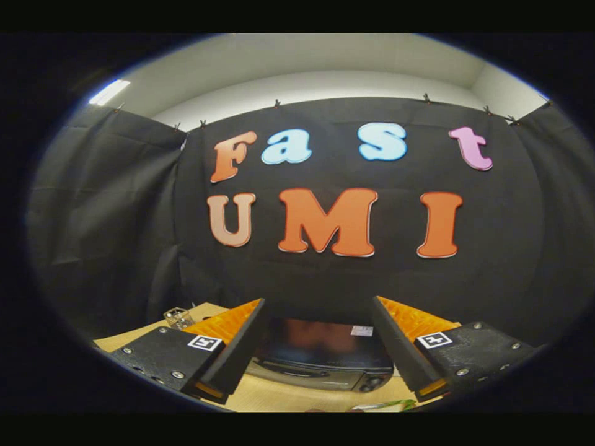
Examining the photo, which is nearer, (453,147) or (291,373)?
(291,373)

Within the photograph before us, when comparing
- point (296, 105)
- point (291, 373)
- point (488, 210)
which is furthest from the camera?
point (296, 105)

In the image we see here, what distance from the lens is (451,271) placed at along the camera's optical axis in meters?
0.57

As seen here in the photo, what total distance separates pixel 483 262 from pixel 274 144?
3.436 feet

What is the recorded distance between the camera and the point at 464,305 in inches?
21.03

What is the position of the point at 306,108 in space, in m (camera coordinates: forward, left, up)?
(0.789, -0.024, 0.604)

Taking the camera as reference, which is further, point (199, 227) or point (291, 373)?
point (199, 227)

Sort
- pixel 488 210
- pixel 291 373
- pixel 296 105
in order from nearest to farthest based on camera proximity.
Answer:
pixel 291 373 → pixel 488 210 → pixel 296 105

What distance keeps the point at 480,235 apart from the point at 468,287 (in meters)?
0.24

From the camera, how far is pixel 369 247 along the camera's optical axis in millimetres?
687

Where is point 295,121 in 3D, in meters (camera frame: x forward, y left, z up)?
(0.806, 0.019, 0.520)

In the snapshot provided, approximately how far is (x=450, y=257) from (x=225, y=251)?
98.1cm

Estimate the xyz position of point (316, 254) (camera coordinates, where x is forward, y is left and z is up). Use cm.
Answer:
(76.1, -7.1, -13.6)

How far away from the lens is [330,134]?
0.75m

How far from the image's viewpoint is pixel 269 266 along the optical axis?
837 millimetres

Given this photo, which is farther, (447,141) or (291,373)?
(447,141)

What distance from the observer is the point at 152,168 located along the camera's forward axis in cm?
95.8

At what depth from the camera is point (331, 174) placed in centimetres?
74.3

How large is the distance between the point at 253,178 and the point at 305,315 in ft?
2.34

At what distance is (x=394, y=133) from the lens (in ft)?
2.17

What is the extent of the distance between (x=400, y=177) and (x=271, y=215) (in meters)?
0.53

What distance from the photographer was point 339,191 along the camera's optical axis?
2.398 ft

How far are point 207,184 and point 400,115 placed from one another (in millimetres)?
995
